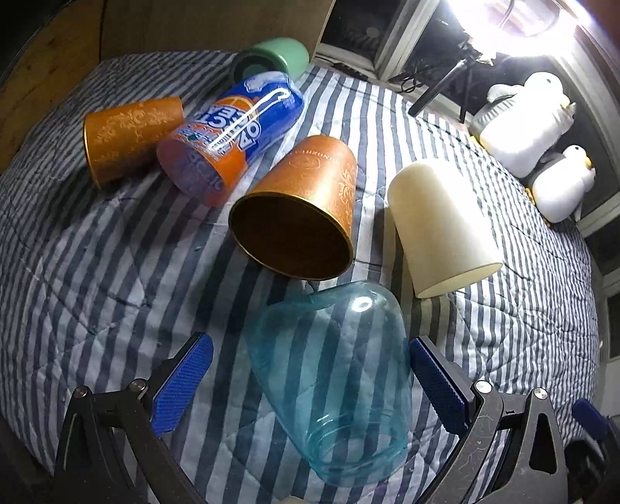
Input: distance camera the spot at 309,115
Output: 23.7 centimeters
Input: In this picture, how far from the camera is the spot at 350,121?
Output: 25.0 centimeters
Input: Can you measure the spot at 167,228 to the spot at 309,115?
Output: 19.7 centimeters
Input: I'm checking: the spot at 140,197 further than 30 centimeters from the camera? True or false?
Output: false
